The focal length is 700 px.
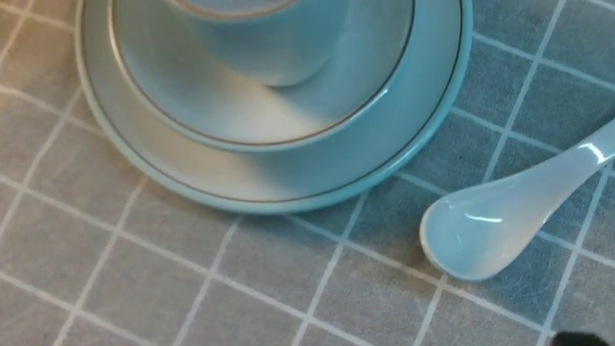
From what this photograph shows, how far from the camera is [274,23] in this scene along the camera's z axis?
253 mm

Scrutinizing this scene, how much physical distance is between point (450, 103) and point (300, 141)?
0.237 feet

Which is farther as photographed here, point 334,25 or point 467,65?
point 467,65

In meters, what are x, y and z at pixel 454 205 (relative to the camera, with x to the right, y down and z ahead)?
(0.064, 0.014, 0.301)

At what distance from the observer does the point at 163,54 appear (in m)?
0.319

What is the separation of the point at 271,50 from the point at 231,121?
4.4 centimetres

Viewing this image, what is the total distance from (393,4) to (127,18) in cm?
12.1

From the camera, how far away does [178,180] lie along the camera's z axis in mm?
315

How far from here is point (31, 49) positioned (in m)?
0.359

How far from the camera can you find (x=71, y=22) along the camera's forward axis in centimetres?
36.0

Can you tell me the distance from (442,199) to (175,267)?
0.125m

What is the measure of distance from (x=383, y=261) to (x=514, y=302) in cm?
6.1

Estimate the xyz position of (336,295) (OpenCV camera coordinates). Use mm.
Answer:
(13, 55, 311)

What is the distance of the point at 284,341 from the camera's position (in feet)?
1.010

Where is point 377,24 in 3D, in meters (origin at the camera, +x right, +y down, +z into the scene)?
(0.031, -0.065, 0.308)

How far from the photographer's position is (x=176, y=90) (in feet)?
1.023

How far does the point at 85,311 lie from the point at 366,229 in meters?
0.132

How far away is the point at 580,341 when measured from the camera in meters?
0.095

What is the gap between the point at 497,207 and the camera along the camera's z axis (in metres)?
0.304

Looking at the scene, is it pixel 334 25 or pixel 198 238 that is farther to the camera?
pixel 198 238
